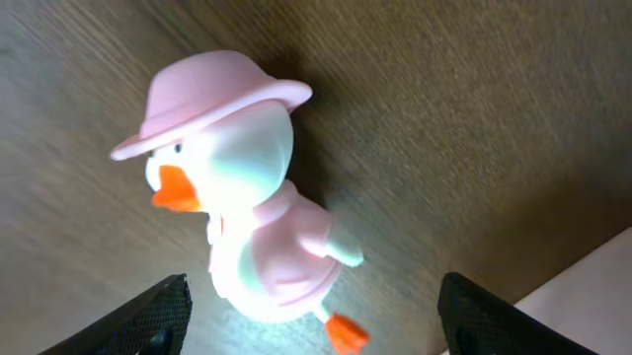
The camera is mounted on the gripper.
Q1. Identify whether the duck is left or right of the gripper in the image. Tell me briefly.
A1. left

Q2. Along the gripper's forward direction, how far do the fingertips have left to the duck? Tell me briefly.
A2. The duck: 0.8 inches.

Q3. Given the wrist camera frame, should the end effector be moved up or down to point directly at the duck? Answer in a sentence.
A3. That's a move up.

